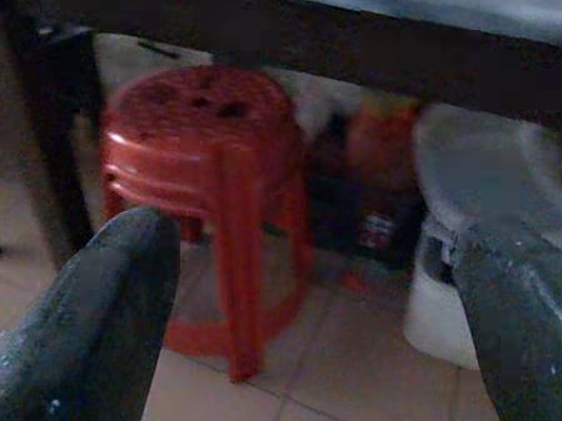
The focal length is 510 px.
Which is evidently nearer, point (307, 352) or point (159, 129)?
point (159, 129)

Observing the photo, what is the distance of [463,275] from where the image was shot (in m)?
0.097

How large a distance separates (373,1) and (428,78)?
75 mm

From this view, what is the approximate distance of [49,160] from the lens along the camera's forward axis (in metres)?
0.739

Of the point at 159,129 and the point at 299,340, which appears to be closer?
the point at 159,129

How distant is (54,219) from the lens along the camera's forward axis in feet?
2.665

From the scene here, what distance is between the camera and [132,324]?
7.4 cm

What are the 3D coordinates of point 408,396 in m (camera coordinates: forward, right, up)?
(0.849, 0.216, -0.313)

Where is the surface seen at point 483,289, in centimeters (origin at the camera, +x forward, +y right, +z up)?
(8.7, 3.5, -1.4)

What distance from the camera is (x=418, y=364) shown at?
0.889 m

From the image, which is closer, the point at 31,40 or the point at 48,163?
the point at 31,40

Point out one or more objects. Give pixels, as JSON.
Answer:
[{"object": "pale tub", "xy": [481, 166]}]

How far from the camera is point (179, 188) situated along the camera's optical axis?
2.110ft

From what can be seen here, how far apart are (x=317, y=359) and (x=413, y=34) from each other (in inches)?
25.58

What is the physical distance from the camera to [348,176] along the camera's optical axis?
97.8 centimetres

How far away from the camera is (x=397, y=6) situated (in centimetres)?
36.1

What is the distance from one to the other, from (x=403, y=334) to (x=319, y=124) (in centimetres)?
43.9

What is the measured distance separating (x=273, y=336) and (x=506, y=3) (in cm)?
68.7
